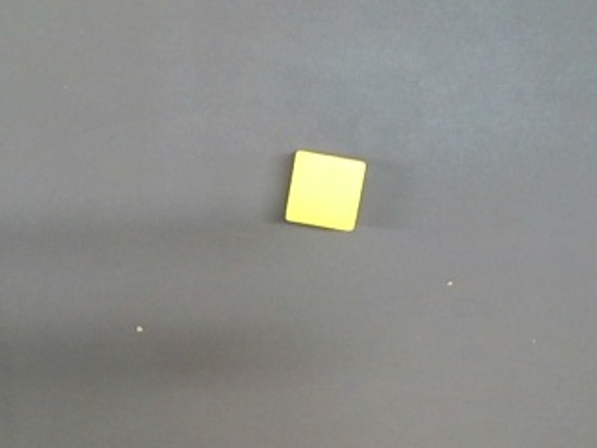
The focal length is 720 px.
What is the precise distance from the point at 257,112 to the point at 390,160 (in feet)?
0.349

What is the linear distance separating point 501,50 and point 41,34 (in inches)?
13.39

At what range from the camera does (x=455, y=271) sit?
21.76 inches

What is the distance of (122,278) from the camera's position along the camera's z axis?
560 mm

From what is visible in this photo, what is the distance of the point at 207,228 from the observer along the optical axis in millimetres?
554

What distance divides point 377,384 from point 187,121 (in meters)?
0.252

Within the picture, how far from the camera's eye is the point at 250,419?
57.0cm

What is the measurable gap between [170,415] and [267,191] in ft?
0.647

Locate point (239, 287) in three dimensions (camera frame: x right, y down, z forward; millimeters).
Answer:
(-46, 50, 559)

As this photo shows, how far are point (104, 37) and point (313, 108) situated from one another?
0.163m

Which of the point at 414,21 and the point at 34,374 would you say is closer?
the point at 414,21

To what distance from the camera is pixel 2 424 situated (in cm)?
57.6

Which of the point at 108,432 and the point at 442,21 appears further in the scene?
the point at 108,432

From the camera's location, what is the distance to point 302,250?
0.554 m

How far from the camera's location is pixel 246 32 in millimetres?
538

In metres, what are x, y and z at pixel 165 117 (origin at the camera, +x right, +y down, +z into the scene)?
(-0.100, -0.079, 0.546)

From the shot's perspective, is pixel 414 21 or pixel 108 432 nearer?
pixel 414 21

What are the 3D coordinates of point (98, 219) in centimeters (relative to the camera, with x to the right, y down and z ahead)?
(-15.4, -0.3, 55.6)

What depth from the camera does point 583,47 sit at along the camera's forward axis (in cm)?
53.2

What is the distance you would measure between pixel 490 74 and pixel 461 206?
9.9 cm

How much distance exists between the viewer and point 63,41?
21.32 inches
